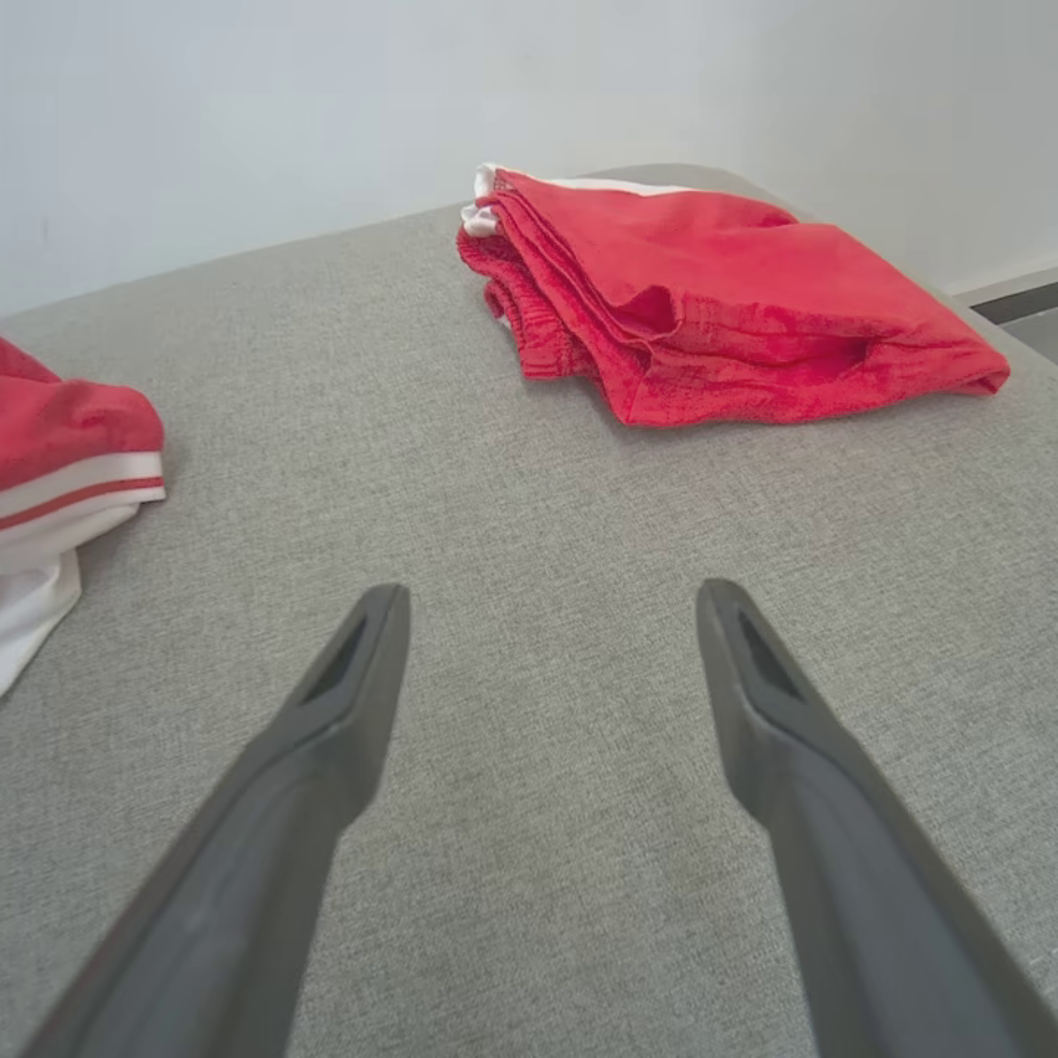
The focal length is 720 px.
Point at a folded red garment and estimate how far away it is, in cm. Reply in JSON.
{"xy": [725, 309], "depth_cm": 24.0}
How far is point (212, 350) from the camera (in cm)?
32.3
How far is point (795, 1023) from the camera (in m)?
0.154
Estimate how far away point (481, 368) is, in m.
0.295
